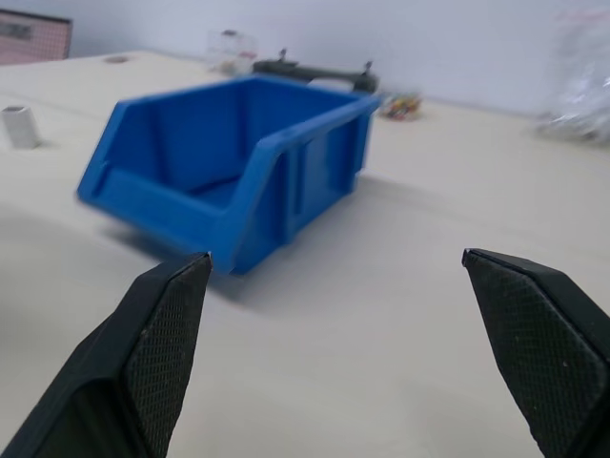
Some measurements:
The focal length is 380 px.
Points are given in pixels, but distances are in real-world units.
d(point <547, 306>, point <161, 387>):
7 cm
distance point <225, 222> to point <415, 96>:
40 cm
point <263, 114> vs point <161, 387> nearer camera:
point <161, 387>
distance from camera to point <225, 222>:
18 cm
